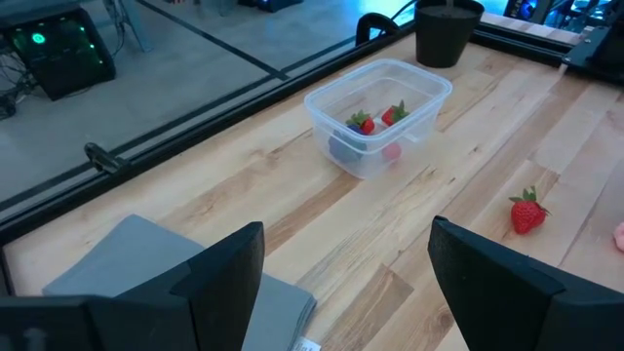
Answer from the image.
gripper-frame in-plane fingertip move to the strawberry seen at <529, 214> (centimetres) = right by 22; down by 9
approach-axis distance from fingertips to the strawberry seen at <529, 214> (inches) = 8
